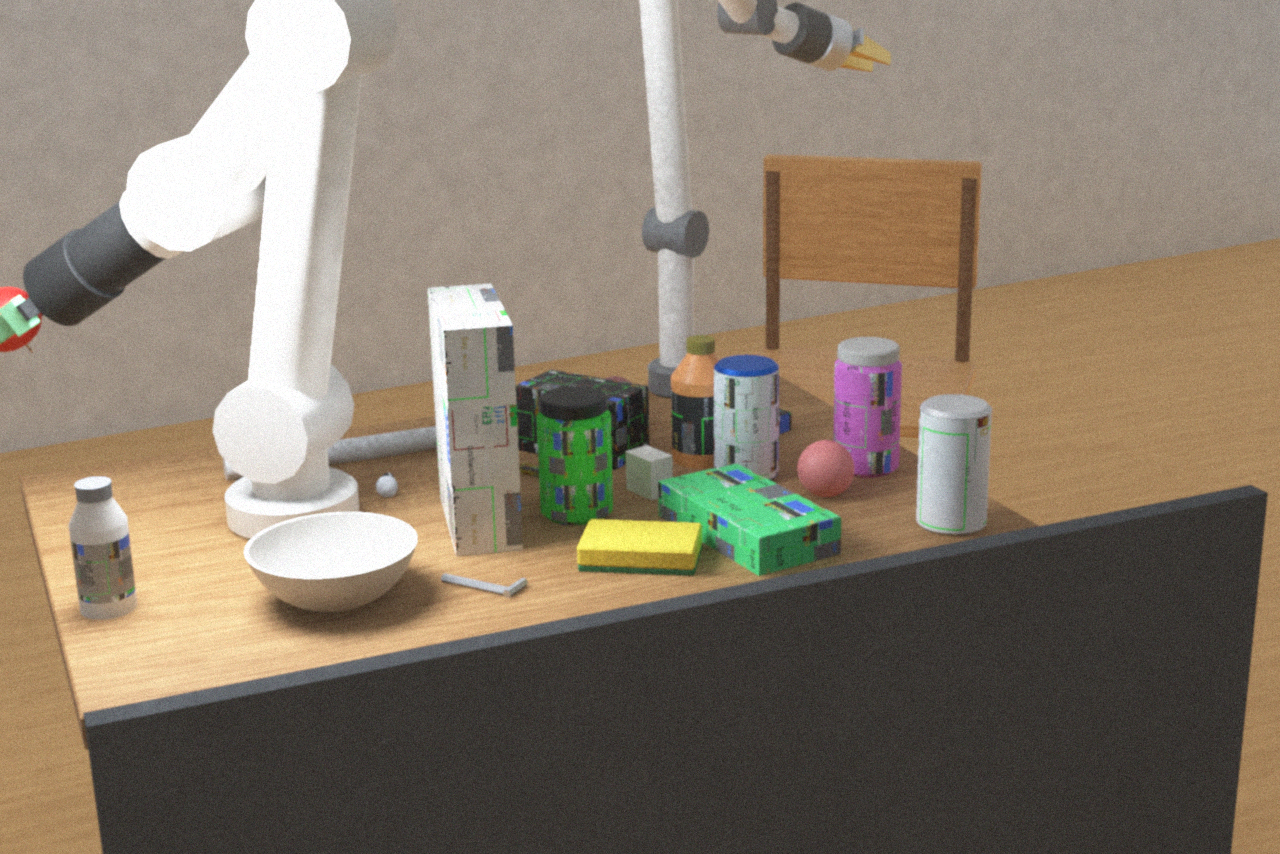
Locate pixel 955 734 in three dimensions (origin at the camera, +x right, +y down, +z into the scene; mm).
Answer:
(240, 234, 1337)

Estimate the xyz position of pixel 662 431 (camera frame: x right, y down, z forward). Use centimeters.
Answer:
(2.5, 0.5, 195.5)

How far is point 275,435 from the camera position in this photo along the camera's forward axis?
5.377 feet

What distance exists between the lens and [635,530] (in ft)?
5.302

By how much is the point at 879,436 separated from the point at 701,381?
19.1cm

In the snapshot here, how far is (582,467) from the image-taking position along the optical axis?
1.672 meters

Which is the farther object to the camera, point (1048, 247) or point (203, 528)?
point (1048, 247)

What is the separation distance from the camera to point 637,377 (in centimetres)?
492.7

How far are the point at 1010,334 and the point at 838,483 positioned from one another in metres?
3.666

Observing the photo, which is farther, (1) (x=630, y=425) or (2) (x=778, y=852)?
(1) (x=630, y=425)

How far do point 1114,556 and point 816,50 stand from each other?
1119mm

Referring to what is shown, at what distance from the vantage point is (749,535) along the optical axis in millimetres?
1573

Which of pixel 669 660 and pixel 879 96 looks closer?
pixel 669 660

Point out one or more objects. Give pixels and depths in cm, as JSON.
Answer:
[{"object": "bulb", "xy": [387, 485], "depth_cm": 176.7}, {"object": "ball", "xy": [826, 468], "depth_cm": 172.2}]

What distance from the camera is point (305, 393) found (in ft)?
5.413

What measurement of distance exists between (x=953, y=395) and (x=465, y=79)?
10.806ft

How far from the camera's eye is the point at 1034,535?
1.318m

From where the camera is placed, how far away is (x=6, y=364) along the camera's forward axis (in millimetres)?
4372
